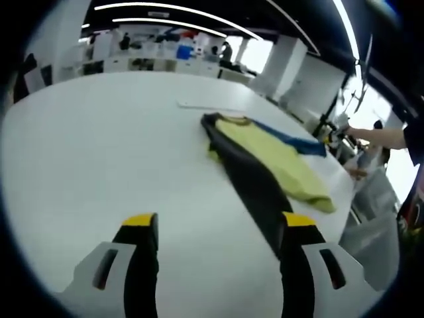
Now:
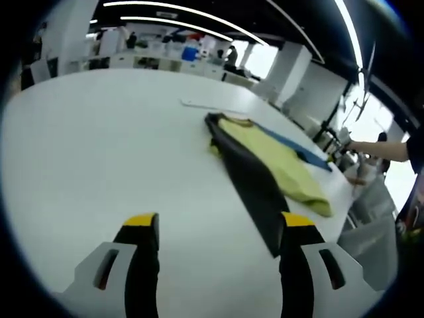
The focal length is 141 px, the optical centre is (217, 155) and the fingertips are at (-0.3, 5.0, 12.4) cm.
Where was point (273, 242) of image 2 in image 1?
[274, 242]
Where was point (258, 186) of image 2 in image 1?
[259, 188]
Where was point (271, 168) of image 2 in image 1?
[271, 168]
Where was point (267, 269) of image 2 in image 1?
[268, 269]
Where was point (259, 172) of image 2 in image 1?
[259, 173]
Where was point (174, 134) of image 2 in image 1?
[171, 139]
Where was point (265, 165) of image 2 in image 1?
[264, 166]
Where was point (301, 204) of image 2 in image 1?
[303, 202]
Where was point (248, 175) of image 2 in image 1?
[247, 176]
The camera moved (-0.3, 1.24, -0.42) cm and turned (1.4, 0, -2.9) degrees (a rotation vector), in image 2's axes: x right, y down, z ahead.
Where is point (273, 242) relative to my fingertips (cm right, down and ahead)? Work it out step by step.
Same point in image 1: (274, 242)
Lens distortion: too large to triangulate
Depth by eye ≈ 17.9 cm
Right of the camera ≈ 9.0 cm
Down from the camera ≈ 13.8 cm
Offset = (right, down, depth) - fingertips = (9.0, 13.8, 17.9) - (-0.3, 5.0, 12.4) = (9.3, 8.8, 5.5) cm
Is that point where the fingertips would close? no
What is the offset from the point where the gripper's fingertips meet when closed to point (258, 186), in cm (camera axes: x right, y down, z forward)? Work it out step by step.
Same point in image 1: (259, 188)
Lens distortion: small
Without the rotation = (259, 188) rotated by (-1.4, 0, 2.9) degrees = (257, 194)
Disparity in y = 194 - 186 = 8 px, too small to triangulate
Depth by eye ≈ 24.9 cm
Right of the camera ≈ 7.6 cm
Down from the camera ≈ 5.7 cm
Offset = (right, down, depth) - fingertips = (7.6, 5.7, 24.9) - (-0.3, 5.0, 12.4) = (7.9, 0.7, 12.5) cm
Is that point where the fingertips would close? no
